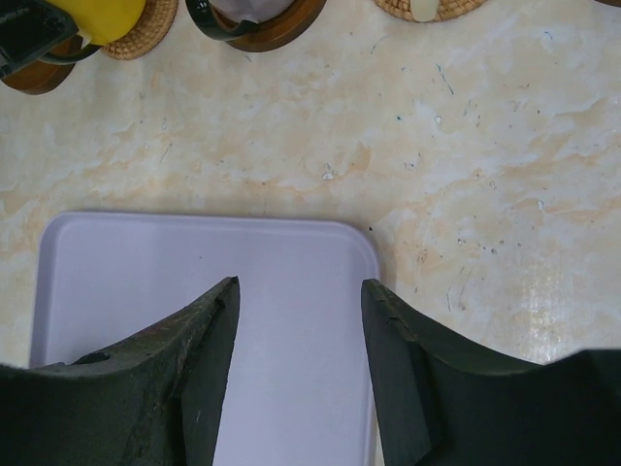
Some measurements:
Operator: From this vantage point, how far off is the yellow cup at pixel x=98, y=15?
Robot: It's 27.8cm away.
Operator: I'd like to know which is nearer the camera: point x=50, y=221 or point x=306, y=247.
Robot: Point x=306, y=247 is closer to the camera.
Operator: Work out how far point x=614, y=183 is from the camera's viewpoint.
Robot: It's about 22.1cm away.
